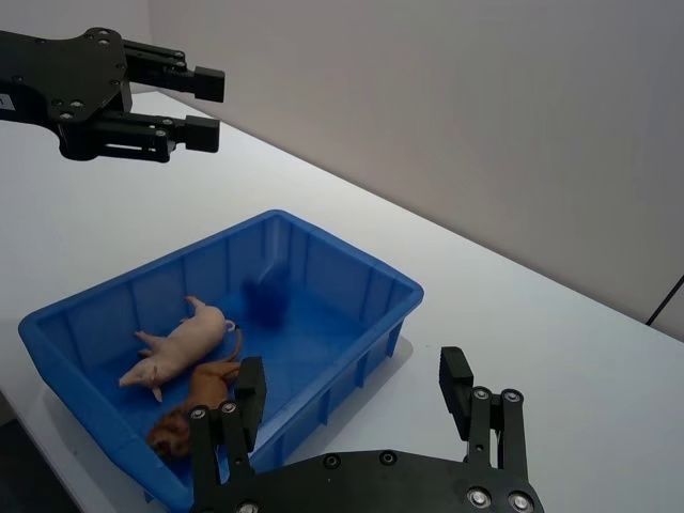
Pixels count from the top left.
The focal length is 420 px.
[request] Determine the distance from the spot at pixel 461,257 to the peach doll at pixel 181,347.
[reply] 14.2 inches
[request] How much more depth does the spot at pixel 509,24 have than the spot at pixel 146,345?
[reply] 4.2 inches
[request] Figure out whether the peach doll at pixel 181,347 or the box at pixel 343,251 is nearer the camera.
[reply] the peach doll
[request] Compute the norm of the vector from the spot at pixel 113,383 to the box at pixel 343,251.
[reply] 8.5 inches
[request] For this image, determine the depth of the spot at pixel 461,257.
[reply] 21.3 inches
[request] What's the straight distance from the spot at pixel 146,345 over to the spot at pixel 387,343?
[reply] 8.0 inches
